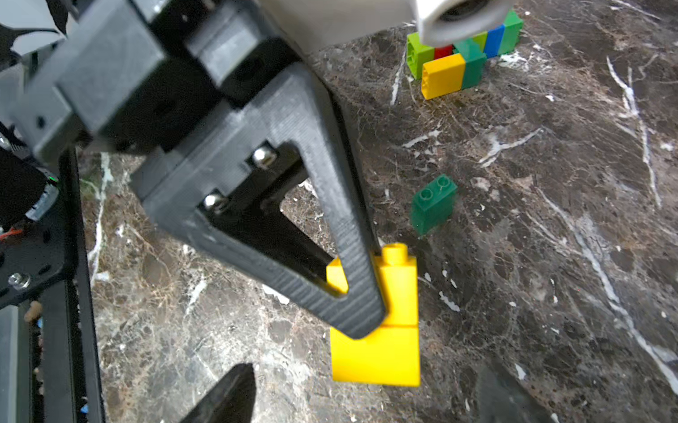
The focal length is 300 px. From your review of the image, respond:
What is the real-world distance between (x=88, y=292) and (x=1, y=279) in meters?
0.08

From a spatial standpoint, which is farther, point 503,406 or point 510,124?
point 510,124

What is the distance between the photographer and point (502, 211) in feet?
0.80

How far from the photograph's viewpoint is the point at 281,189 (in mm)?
127

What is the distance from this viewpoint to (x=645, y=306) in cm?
19.3

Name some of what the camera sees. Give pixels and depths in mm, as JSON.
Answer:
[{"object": "yellow lego", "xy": [382, 348], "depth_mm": 107}]

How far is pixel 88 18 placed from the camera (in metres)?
0.07

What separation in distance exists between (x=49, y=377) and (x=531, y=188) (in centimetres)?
41.0

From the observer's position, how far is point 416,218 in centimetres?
23.4

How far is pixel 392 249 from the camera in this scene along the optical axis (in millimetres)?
107

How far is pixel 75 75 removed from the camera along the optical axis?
0.248 ft

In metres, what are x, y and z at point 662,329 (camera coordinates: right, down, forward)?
(0.214, 0.073, 0.186)

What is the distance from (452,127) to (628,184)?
5.92 inches

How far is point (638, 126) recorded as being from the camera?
25.4 centimetres

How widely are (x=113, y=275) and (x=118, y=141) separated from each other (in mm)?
251

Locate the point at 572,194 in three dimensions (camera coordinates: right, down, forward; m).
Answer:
(0.195, -0.014, 0.238)

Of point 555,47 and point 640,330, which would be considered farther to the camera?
point 555,47

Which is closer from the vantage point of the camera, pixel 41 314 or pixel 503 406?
pixel 503 406
